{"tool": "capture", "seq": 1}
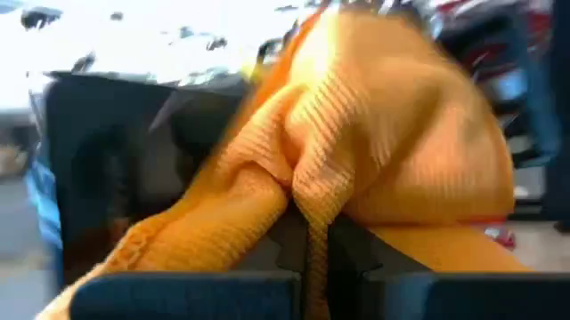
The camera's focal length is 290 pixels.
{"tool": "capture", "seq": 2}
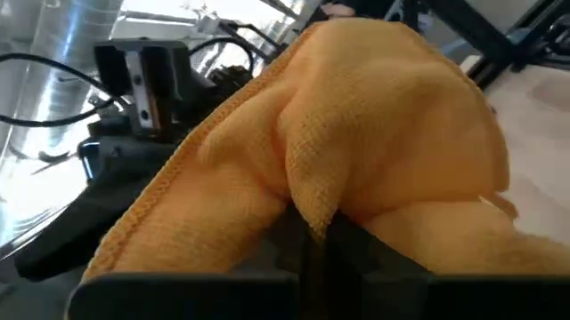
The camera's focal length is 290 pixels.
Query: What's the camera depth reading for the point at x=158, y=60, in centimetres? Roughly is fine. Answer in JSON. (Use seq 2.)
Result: {"result_cm": 17}
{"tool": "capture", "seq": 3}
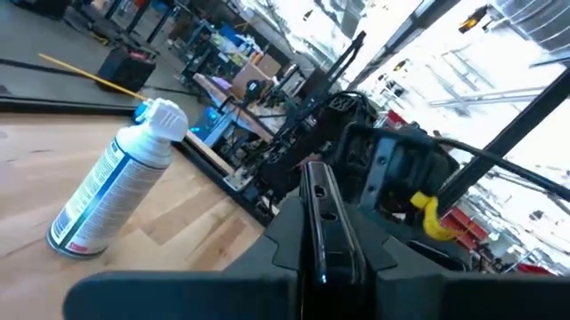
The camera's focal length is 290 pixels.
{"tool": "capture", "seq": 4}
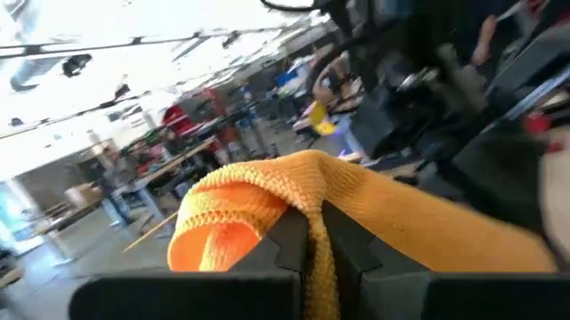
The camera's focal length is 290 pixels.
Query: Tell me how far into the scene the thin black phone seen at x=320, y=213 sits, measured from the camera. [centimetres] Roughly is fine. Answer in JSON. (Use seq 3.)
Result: {"result_cm": 8}
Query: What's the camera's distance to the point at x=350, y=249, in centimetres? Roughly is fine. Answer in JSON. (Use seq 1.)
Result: {"result_cm": 7}
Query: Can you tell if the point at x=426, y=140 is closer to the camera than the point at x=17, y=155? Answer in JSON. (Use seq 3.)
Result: {"result": true}
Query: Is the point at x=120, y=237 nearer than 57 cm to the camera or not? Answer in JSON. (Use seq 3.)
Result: {"result": true}
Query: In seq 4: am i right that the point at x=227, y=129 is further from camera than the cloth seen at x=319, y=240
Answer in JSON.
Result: {"result": true}
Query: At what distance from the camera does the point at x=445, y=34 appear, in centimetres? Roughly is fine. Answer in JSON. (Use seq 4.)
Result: {"result_cm": 22}
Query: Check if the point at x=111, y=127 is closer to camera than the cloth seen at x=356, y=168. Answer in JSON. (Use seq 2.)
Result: {"result": false}
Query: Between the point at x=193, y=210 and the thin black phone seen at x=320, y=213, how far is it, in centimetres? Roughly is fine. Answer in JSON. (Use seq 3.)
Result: {"result_cm": 56}
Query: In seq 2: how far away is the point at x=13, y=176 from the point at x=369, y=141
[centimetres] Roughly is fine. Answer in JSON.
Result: {"result_cm": 339}
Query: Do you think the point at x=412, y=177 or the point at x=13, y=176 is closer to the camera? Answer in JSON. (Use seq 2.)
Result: {"result": "point at x=412, y=177"}
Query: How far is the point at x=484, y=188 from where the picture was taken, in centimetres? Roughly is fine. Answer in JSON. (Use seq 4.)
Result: {"result_cm": 19}
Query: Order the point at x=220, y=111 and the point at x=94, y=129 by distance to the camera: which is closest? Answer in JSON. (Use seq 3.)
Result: {"result": "point at x=94, y=129"}
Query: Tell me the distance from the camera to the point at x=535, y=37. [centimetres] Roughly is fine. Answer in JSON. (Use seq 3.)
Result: {"result_cm": 206}
